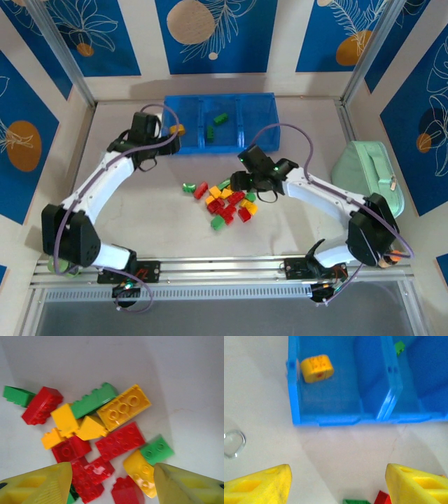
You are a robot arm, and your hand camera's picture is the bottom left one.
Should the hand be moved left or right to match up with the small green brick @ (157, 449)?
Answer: right
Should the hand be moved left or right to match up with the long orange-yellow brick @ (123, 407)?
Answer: right
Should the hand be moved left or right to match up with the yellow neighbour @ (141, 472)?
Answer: right
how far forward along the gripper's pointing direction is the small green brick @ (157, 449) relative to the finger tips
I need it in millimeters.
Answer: about 58 mm
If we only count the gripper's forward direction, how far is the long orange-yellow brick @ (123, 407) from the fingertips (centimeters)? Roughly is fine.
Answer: about 10 cm
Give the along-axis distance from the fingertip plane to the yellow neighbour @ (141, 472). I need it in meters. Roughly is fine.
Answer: about 0.06 m
